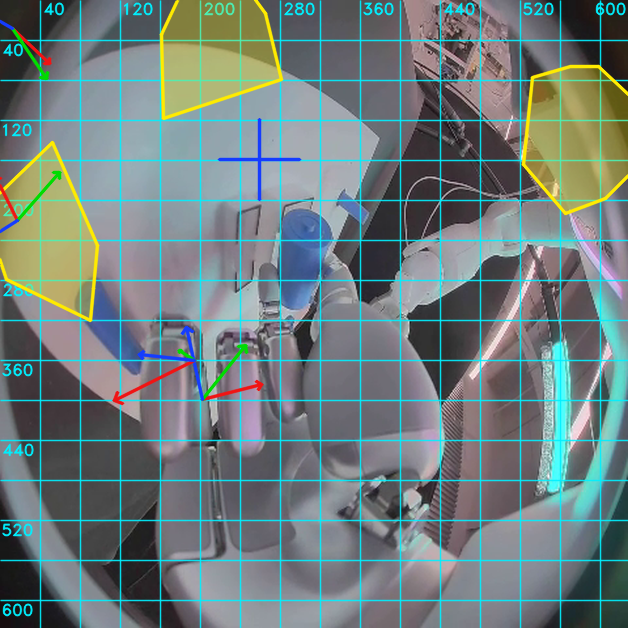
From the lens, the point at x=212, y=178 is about 7 centimeters away.
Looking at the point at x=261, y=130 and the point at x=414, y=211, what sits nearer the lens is the point at x=261, y=130.
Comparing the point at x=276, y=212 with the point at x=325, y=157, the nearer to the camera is the point at x=276, y=212.
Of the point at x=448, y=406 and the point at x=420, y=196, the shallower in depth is the point at x=420, y=196.
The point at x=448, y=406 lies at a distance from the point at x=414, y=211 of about 160 centimeters.
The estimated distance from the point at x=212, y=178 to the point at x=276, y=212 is 5 centimeters.
